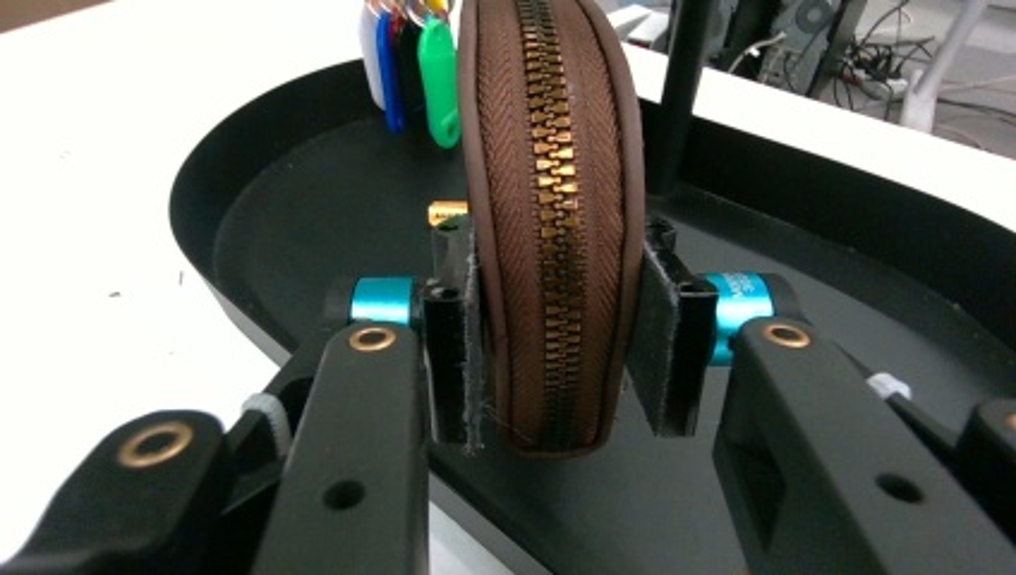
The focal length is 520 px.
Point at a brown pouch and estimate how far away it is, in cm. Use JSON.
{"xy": [547, 101], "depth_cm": 7.7}
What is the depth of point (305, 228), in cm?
20.0
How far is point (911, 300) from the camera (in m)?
0.16
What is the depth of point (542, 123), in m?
0.08
